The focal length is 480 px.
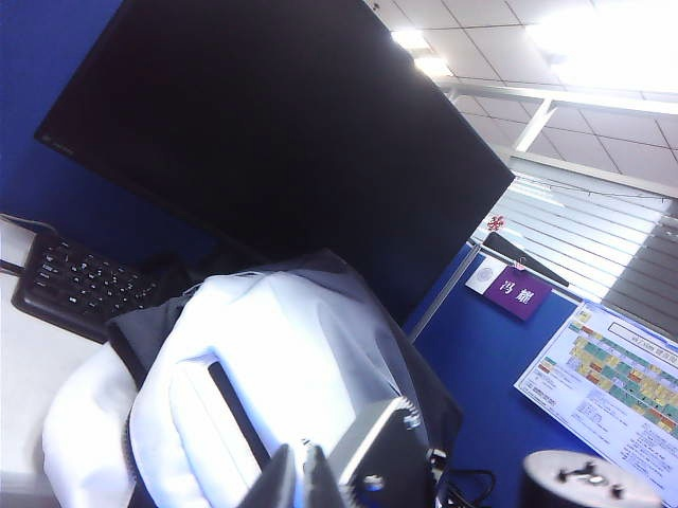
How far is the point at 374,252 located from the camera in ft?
2.544

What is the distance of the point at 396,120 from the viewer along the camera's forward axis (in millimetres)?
690

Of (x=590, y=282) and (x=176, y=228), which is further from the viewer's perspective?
(x=590, y=282)

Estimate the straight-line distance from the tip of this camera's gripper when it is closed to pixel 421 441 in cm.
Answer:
18.8

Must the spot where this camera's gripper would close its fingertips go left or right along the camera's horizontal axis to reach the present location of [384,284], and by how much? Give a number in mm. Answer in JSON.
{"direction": "right", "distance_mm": 70}

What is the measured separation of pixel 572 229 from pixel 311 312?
2.228 m

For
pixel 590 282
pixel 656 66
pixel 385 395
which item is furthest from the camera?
pixel 656 66

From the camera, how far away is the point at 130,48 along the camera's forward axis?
50.8 cm

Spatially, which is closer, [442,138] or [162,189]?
[162,189]

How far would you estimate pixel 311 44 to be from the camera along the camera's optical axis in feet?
1.941

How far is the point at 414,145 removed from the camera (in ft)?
2.370

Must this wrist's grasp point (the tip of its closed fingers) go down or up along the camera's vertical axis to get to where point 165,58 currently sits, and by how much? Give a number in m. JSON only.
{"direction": "up", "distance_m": 0.252}

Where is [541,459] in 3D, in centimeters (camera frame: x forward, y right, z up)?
(24.6, 9.8, -10.4)

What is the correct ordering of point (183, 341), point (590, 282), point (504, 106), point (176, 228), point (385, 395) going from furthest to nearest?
1. point (504, 106)
2. point (590, 282)
3. point (176, 228)
4. point (385, 395)
5. point (183, 341)

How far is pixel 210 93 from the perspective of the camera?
1.849ft

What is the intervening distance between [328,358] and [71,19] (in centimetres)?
50.2

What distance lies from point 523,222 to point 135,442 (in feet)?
8.508

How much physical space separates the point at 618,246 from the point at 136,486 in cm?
232.3

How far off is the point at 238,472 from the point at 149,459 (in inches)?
2.37

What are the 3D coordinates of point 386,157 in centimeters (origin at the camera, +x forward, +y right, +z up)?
(70.9, 5.6, 14.5)

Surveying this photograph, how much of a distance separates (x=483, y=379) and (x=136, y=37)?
0.767 metres

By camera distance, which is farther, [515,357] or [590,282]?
[590,282]

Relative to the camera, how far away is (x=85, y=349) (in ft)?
1.546

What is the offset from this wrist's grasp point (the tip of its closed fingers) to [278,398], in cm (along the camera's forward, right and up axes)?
(29.2, -4.7, -7.7)

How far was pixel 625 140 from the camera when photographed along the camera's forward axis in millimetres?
3436

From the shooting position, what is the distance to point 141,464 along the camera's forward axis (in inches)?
11.23

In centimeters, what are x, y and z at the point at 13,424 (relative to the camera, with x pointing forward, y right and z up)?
(33.2, -23.1, -11.7)
